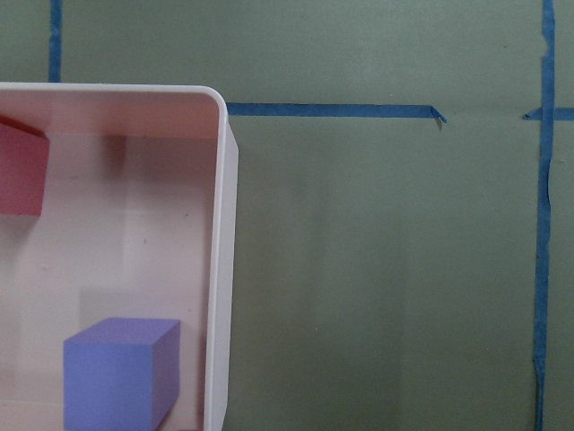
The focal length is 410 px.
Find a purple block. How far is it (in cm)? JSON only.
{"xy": [117, 372], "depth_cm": 27.4}
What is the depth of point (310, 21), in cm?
33.5
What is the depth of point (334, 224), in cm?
33.3
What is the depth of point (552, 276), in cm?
32.6
